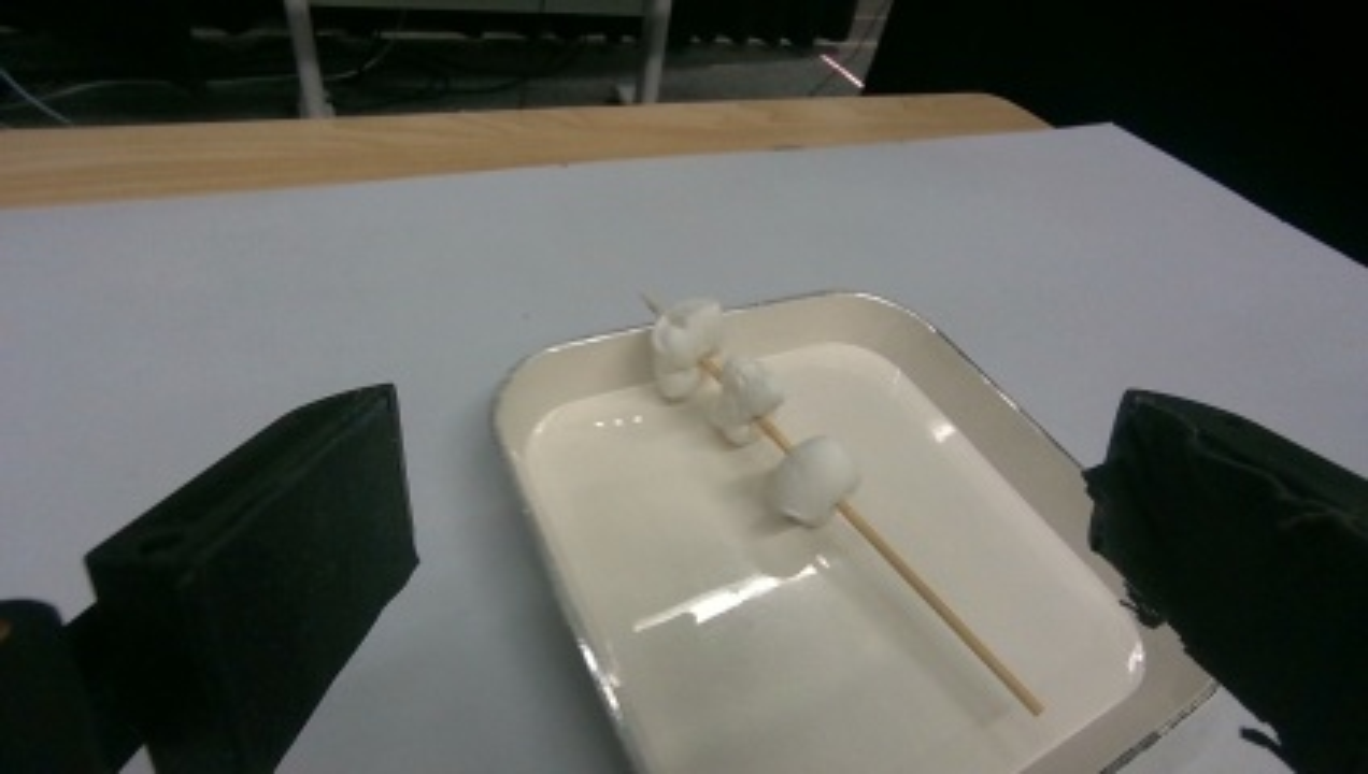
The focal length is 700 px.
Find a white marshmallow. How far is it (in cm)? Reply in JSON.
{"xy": [814, 478], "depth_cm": 17.5}
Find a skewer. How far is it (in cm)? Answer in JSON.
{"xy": [772, 433], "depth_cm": 19.7}
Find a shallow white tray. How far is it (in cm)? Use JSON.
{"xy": [775, 665], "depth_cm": 16.1}
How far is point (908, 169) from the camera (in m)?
0.367
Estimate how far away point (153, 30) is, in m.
1.260
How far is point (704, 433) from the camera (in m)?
0.208
